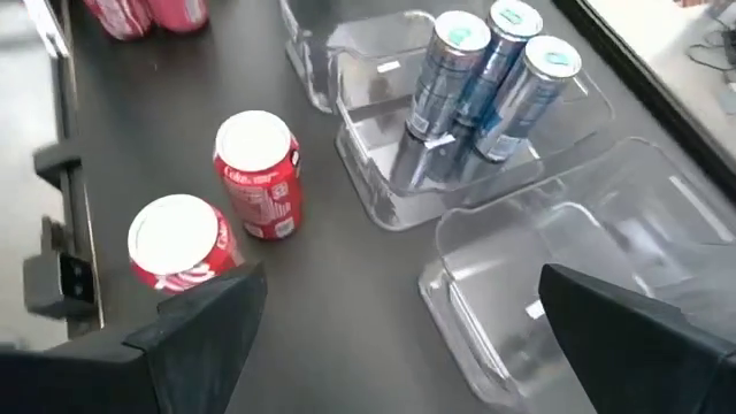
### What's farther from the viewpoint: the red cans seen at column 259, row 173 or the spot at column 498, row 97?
I'd go with the spot at column 498, row 97.

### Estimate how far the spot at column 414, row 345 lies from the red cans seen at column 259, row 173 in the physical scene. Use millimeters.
I get 211 millimeters.

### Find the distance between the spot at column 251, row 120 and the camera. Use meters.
Estimated at 0.292 meters.

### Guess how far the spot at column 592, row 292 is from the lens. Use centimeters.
Maybe 8.5 centimeters.

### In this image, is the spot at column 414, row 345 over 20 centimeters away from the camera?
yep

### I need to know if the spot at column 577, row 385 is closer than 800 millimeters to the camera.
yep

